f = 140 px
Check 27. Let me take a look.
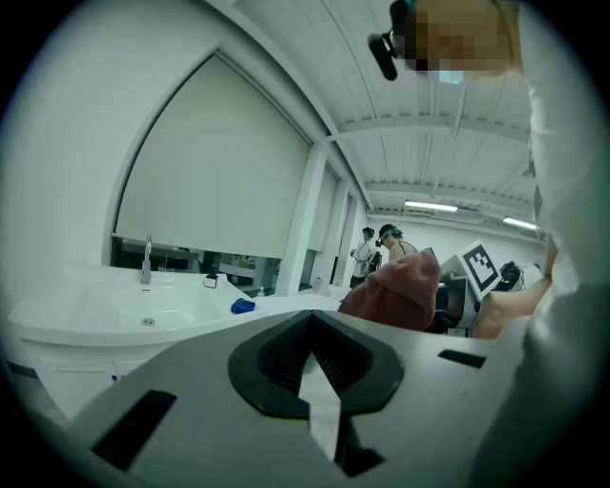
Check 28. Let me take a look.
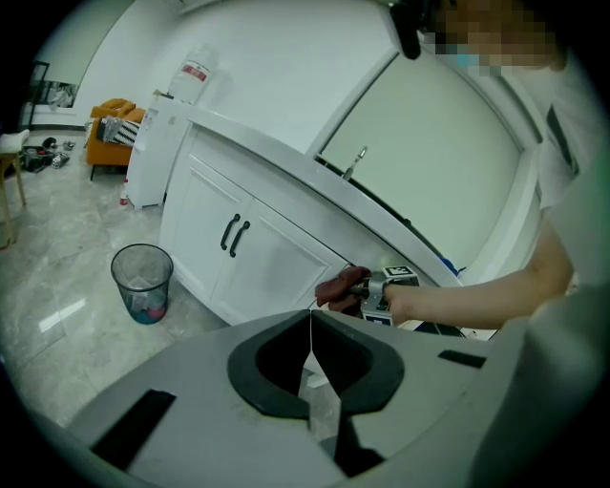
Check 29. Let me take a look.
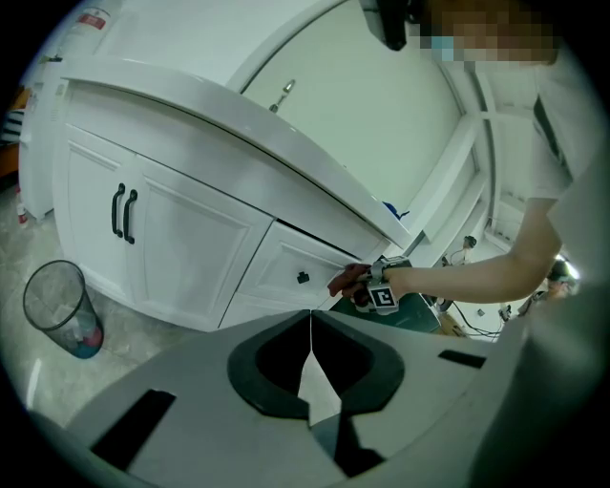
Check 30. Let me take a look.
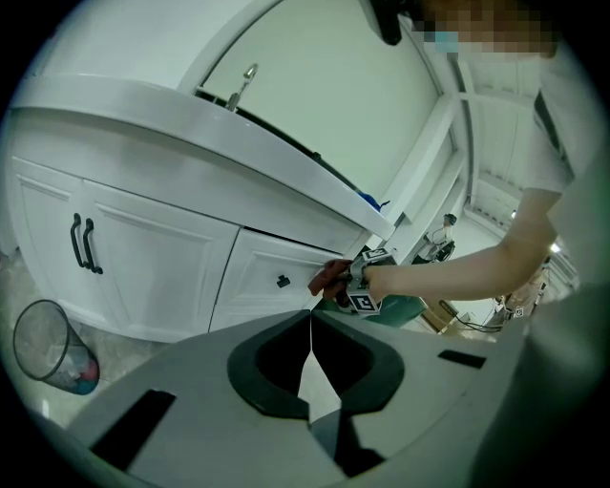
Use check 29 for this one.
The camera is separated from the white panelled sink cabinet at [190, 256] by 25.8cm.
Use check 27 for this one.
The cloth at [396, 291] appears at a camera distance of 14.0cm.
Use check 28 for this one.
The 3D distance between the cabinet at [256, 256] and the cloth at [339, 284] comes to 22.9cm.
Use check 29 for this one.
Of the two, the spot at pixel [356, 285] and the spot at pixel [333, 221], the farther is the spot at pixel [356, 285].
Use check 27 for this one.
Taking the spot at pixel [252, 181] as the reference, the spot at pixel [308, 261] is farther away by 107.1cm.
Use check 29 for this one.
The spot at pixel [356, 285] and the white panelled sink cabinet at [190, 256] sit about 40.9cm from each other.
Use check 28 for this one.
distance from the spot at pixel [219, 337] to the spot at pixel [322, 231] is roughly 29.1cm
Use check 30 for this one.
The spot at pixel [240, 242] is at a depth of 24.3cm.
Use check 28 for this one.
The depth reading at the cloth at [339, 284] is 31.6cm.
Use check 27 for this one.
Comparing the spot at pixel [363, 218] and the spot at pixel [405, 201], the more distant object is the spot at pixel [363, 218].
